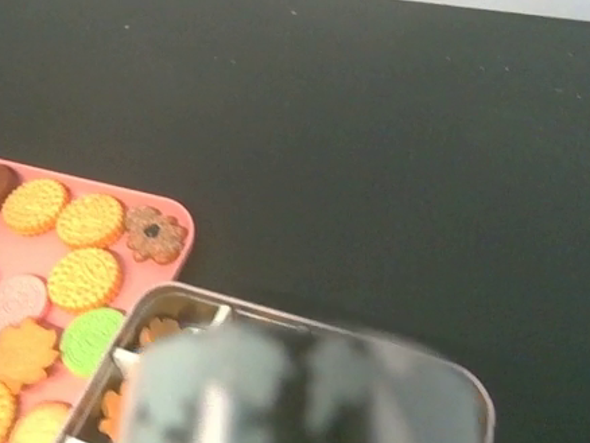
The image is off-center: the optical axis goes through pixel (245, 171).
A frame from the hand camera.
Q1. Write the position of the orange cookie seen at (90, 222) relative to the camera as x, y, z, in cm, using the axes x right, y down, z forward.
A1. (-10.8, 3.6, 40.6)

